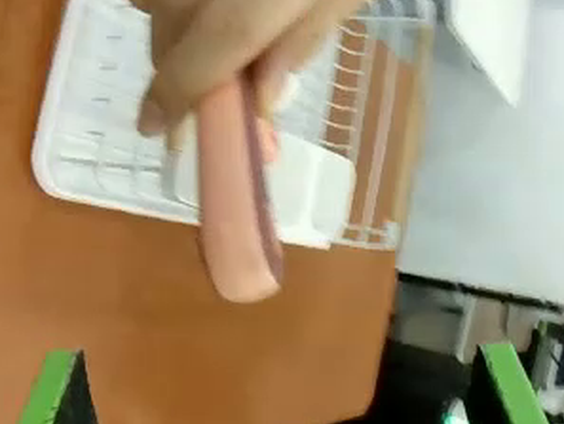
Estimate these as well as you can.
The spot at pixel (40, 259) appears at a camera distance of fifty-two centimetres.
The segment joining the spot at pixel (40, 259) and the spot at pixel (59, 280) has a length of three centimetres.
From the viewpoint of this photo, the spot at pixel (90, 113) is fifty-four centimetres away.
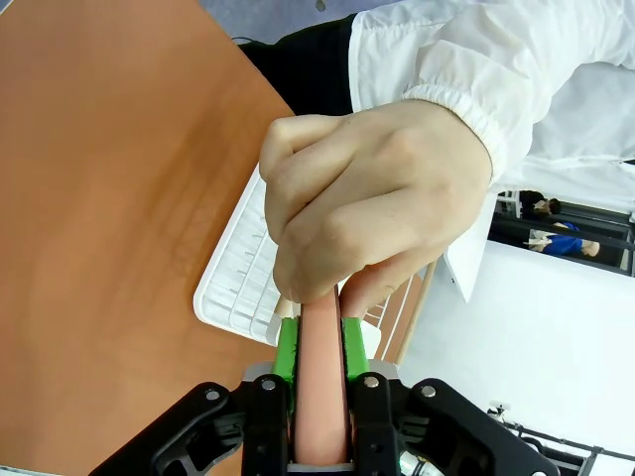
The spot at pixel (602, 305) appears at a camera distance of one hundred twenty-two centimetres.
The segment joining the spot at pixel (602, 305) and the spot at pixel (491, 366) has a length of fifty-nine centimetres.
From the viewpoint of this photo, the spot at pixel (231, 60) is forty-one centimetres away.
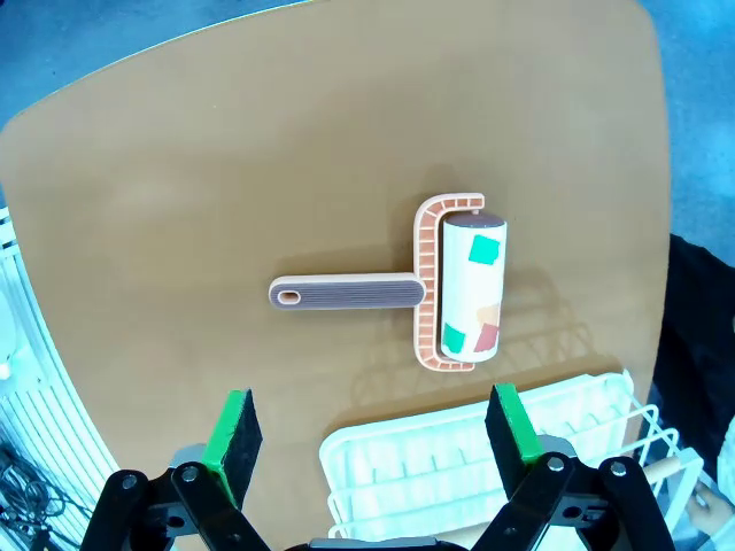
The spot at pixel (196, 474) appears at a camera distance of nine centimetres.
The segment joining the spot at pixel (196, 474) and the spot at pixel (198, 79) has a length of twenty-six centimetres.
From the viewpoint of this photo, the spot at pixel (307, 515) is forty centimetres away.
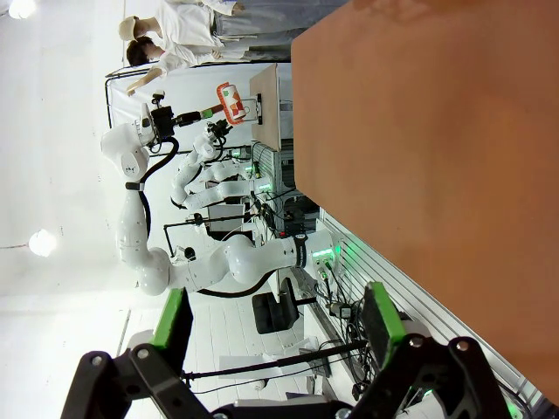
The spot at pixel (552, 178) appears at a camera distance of twenty-six centimetres.
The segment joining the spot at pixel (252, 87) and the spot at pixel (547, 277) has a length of two hundred fifty-eight centimetres.
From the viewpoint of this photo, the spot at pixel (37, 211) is three hundred forty-four centimetres away.
